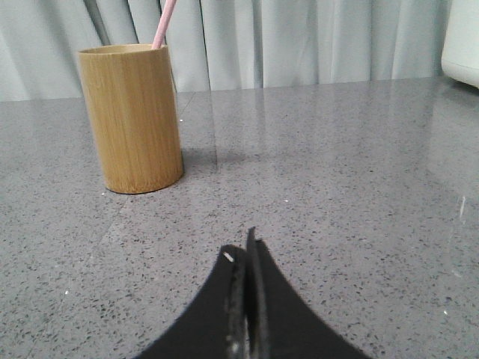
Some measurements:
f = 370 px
gripper advance to level with the bamboo holder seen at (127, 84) (inches) = 9
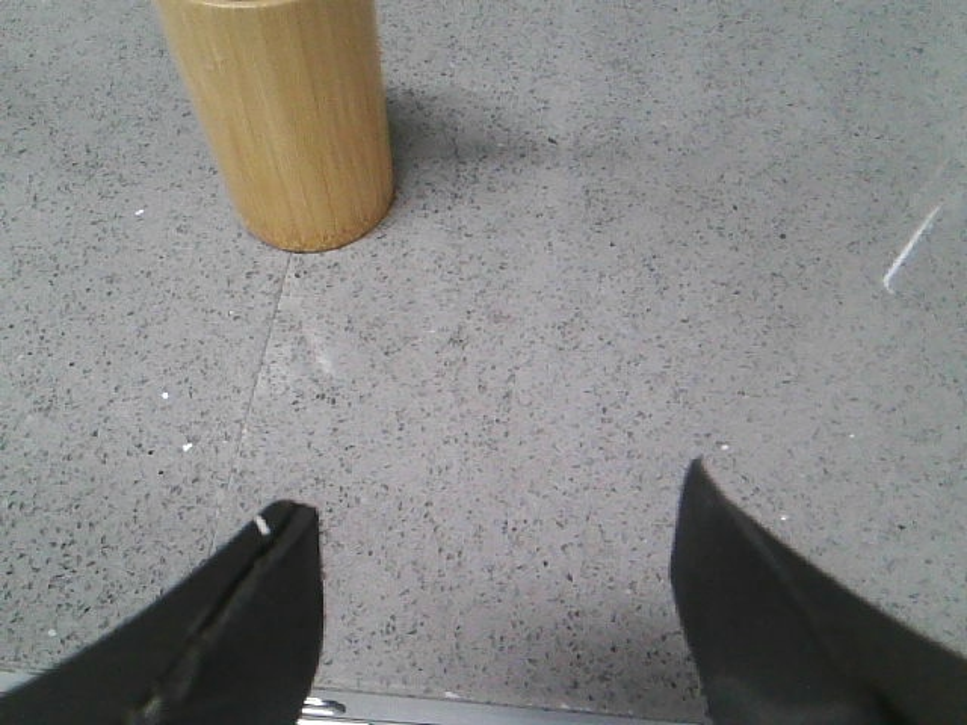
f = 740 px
gripper advance to level with the bamboo holder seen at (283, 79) (inches) = 7
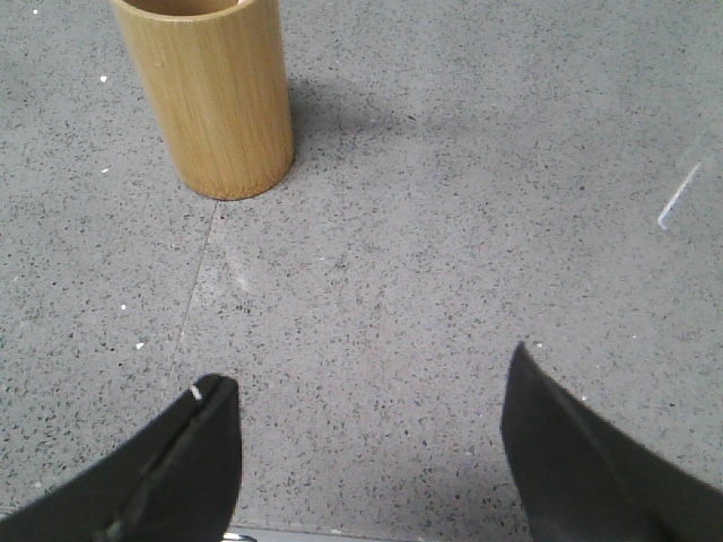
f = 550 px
gripper advance to level with the bamboo holder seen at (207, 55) (inches) = 7
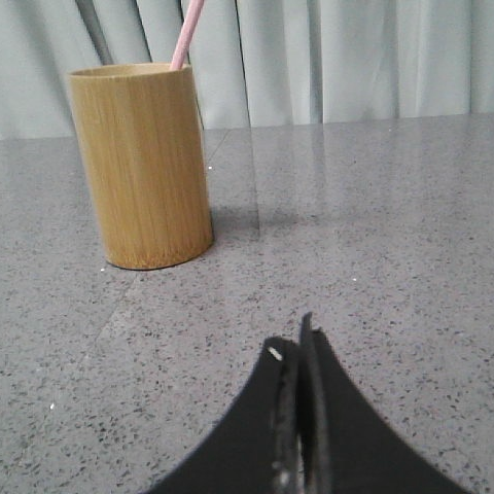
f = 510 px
gripper advance to level with the bamboo holder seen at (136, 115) (inches) = 9
